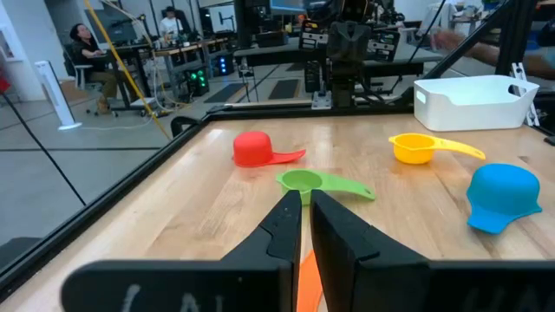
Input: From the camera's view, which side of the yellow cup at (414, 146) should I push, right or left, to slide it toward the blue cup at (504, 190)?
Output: Left
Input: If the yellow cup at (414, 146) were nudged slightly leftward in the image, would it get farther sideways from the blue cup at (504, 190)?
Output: Yes
